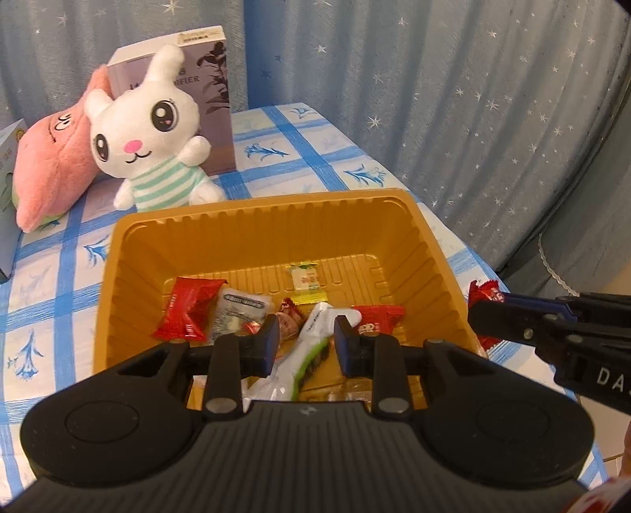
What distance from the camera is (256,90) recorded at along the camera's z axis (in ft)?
1.687

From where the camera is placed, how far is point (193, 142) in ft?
0.831

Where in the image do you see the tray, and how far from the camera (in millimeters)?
(256, 202), 242 millimeters

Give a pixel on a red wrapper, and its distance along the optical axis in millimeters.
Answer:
(379, 320), 231 millimeters

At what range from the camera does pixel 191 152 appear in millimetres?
255

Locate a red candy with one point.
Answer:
[487,294]

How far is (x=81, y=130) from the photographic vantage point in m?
0.252

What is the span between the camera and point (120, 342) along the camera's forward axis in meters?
0.171

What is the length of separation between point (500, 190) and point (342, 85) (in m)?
0.748

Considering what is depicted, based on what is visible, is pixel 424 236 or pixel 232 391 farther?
pixel 424 236

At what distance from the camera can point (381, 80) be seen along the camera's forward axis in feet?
1.726

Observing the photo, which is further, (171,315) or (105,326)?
(171,315)

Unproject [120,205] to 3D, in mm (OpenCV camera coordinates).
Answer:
(-197, -47, 262)

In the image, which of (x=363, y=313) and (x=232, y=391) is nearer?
(x=232, y=391)

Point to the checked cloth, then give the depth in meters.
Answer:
(59, 316), 0.223 meters

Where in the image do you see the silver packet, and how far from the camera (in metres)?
[240, 311], 0.227 metres

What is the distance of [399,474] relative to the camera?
0.040 m

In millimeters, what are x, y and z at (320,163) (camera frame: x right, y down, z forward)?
(16, -121, 400)

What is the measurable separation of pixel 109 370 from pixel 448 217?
106.7 cm

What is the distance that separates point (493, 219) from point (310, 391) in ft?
3.582

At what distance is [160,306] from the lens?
241mm

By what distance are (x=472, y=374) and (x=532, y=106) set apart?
38.54 inches
